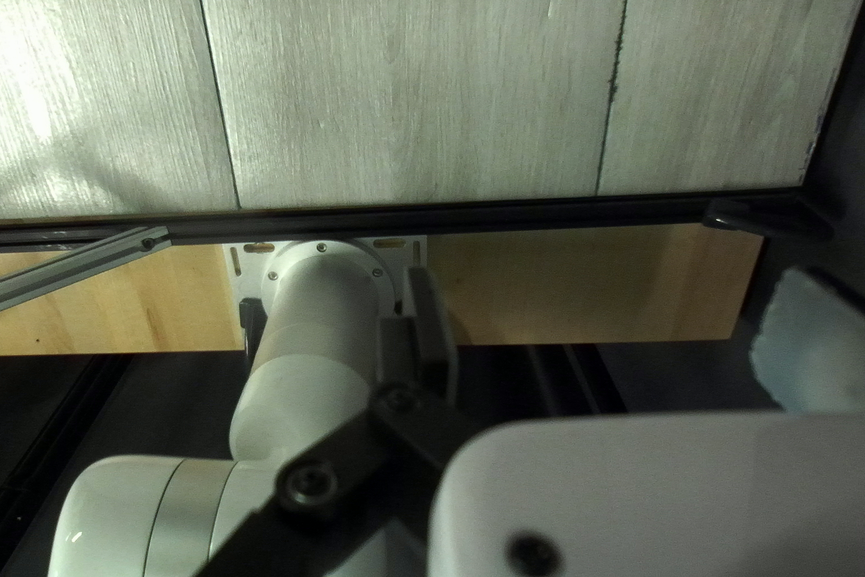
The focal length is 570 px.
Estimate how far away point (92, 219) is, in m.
0.523
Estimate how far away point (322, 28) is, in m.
0.423
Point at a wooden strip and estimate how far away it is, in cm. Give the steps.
Pixel: (727, 61)
Opposite edges: (614, 96), (828, 96)
Size in pixels = 828 - 614 = 214 px
True size ≈ 15.5 cm
Distance from the camera = focal length · true size / size in pixels = 570 · 15.5 / 214 = 41.3 cm
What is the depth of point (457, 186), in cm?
48.1
